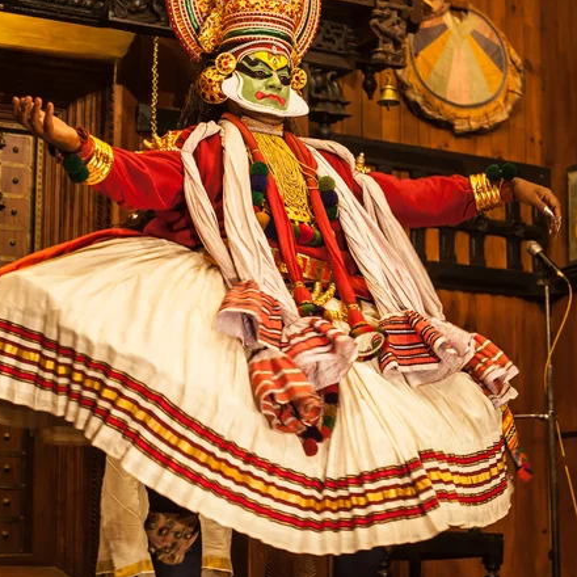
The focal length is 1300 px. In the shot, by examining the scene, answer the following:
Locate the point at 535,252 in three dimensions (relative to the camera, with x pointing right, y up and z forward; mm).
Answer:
(927, 135, 4860)

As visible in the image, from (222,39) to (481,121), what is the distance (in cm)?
255

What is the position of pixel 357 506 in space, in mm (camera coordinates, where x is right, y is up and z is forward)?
(162, -515, 3057)

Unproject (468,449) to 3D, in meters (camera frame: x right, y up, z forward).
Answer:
(0.46, -0.41, 3.31)

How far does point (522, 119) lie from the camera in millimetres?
6236

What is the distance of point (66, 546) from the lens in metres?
4.32

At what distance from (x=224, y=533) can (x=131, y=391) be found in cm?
122

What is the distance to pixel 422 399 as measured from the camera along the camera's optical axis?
3324 mm

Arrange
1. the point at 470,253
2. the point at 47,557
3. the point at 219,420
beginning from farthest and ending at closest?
the point at 470,253 > the point at 47,557 > the point at 219,420

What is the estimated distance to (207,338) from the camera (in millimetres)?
3140

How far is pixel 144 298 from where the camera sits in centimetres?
319

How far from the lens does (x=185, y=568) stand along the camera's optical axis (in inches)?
123

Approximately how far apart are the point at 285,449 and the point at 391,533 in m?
0.32

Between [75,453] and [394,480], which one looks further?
[75,453]

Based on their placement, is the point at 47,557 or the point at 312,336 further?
the point at 47,557

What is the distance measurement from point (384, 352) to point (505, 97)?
3.11m

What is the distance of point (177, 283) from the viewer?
328 centimetres

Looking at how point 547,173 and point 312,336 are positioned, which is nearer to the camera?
point 312,336

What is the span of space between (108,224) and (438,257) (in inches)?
75.9

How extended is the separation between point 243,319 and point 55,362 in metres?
0.46

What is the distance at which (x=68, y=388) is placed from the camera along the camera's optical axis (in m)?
3.09

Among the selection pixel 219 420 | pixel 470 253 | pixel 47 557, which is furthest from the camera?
pixel 470 253

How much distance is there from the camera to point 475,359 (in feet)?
11.4
